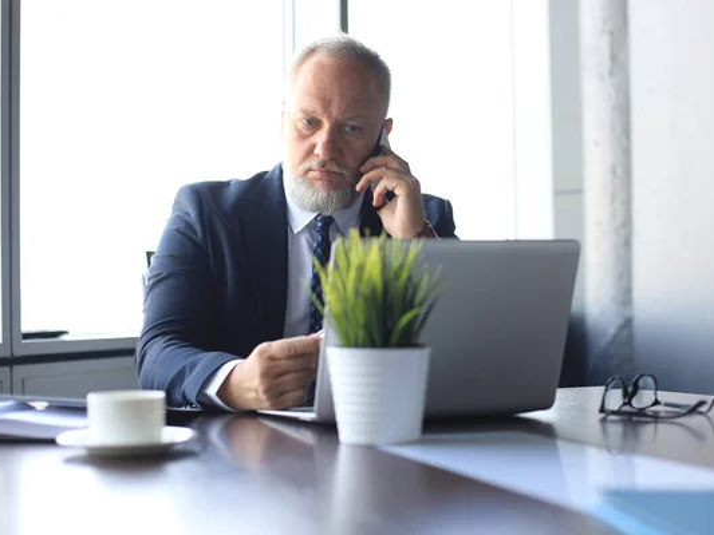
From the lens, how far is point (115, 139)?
12.3 feet

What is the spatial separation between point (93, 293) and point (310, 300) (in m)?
1.67

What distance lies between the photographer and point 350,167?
7.94ft

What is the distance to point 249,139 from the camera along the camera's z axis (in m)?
4.38

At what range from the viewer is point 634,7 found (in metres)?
3.96

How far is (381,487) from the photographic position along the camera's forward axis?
1.03 metres

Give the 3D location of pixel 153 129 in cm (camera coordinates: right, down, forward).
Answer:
(-81, -55, 390)

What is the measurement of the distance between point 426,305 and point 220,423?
0.40 m

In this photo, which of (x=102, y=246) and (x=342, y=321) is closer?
(x=342, y=321)

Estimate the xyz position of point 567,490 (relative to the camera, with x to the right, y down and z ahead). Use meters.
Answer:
(0.21, 0.23, 1.00)

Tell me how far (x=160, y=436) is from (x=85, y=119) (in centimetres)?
257

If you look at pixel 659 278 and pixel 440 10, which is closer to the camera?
pixel 659 278

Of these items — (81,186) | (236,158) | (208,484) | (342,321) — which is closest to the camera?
(208,484)

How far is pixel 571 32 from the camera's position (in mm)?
4160

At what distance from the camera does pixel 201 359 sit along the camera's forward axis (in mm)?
1810

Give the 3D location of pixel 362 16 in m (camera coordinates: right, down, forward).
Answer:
(0.03, -1.24, 4.89)

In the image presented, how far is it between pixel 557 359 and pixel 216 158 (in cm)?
284

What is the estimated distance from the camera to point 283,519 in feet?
2.88

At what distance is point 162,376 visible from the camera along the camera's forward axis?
1.87 metres

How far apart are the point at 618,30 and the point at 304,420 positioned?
294cm

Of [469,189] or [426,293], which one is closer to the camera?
[426,293]

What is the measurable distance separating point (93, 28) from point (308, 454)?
280 cm

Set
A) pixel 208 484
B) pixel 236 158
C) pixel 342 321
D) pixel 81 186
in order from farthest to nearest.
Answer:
1. pixel 236 158
2. pixel 81 186
3. pixel 342 321
4. pixel 208 484
